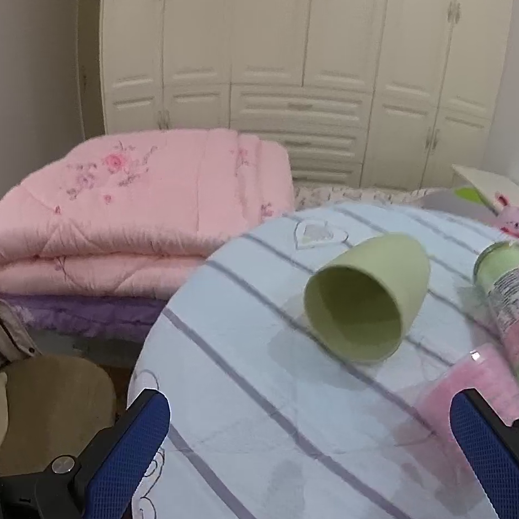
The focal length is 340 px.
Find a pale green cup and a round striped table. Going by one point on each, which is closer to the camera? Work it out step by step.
Pale green cup: at (367, 299), depth ≈ 28.7 cm
Round striped table: at (292, 482), depth ≈ 17.0 cm
Compare the depths: 17.0 < 28.7
Closer: round striped table
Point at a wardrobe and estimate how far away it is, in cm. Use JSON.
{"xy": [304, 58], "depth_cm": 149.0}
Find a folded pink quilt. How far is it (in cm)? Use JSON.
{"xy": [132, 229], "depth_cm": 66.9}
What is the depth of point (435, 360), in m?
0.254
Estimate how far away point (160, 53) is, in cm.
137.9
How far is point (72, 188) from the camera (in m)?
0.729
